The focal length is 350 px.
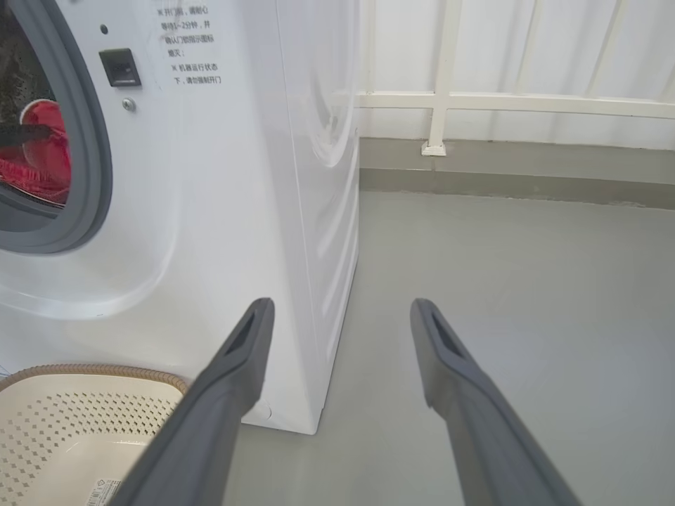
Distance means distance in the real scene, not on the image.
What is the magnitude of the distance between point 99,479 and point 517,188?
95.8 centimetres

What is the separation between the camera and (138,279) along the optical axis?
0.32 m

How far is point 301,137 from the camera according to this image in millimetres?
260

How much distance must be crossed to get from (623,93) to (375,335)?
0.85 meters

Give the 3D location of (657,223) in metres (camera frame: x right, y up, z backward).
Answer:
(0.713, 0.067, -0.759)

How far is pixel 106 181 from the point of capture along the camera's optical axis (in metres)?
0.26

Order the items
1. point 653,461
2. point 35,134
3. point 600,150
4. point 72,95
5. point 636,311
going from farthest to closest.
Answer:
point 600,150, point 636,311, point 653,461, point 35,134, point 72,95

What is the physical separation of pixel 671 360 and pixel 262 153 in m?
0.65

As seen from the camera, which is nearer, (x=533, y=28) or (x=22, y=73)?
(x=22, y=73)

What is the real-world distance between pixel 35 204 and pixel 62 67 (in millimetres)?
221

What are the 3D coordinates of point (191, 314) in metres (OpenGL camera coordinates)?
(-0.135, -0.057, -0.313)

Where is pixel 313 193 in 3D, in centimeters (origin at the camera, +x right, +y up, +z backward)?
(-2.2, 5.3, -30.5)

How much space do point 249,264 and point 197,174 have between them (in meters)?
0.07

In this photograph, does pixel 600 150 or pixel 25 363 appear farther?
pixel 600 150

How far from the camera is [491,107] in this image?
835 mm

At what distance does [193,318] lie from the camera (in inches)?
12.43

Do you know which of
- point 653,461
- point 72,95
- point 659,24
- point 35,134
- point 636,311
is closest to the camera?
point 72,95

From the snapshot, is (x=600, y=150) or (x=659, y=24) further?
(x=600, y=150)

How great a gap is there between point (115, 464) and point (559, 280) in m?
0.76

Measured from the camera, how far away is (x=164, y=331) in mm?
339

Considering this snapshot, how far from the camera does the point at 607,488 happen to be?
0.38 meters

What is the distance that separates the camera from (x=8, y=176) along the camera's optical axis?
354 mm

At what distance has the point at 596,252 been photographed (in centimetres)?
69.8
